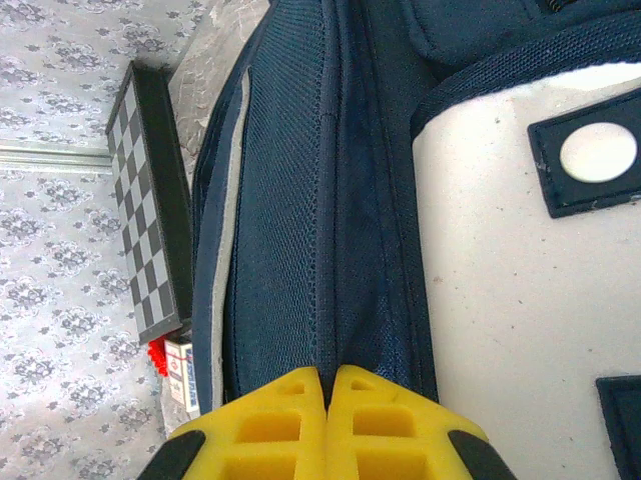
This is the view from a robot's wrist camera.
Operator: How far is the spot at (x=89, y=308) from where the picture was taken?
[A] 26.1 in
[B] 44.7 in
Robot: A
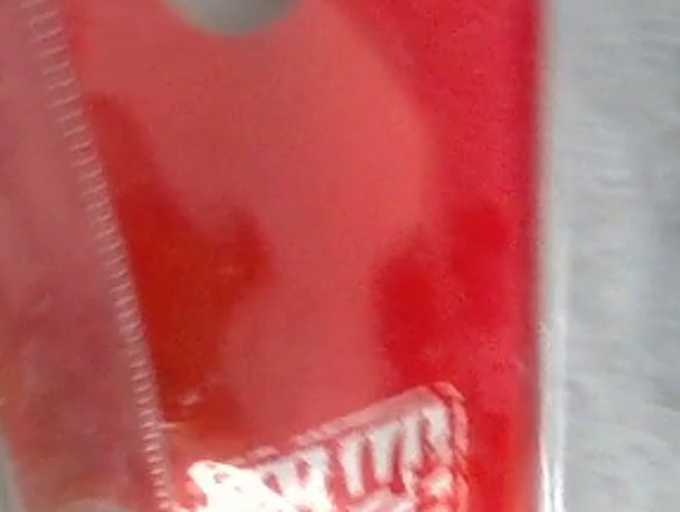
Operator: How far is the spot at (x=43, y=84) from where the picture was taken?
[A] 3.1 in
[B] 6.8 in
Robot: A
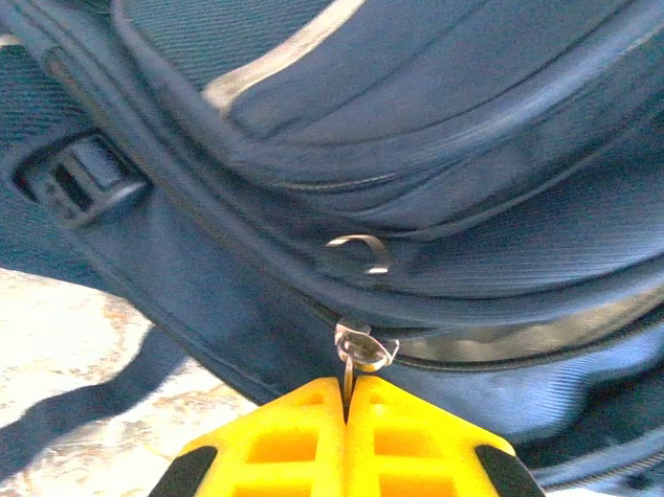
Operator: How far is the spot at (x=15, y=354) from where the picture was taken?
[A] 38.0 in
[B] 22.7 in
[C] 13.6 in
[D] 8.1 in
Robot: D
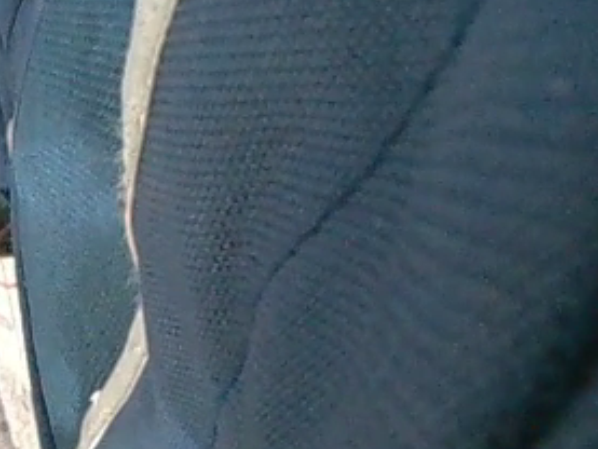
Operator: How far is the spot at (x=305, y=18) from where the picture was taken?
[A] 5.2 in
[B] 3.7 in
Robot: B
